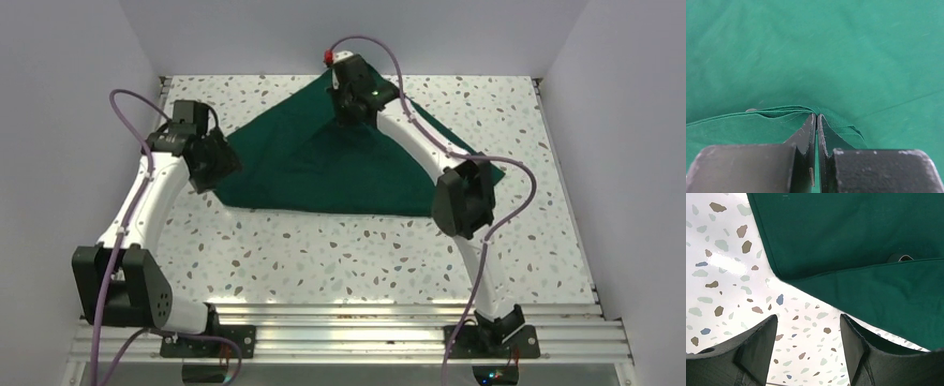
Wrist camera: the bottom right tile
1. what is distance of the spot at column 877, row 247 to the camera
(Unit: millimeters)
290 millimeters
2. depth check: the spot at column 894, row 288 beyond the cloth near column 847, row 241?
Yes
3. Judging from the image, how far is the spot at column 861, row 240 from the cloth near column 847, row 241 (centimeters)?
2.8 centimeters
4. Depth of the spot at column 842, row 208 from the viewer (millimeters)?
249 millimeters
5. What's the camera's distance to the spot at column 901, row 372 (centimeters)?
5.1 centimeters
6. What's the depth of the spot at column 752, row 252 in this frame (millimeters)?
242 millimeters
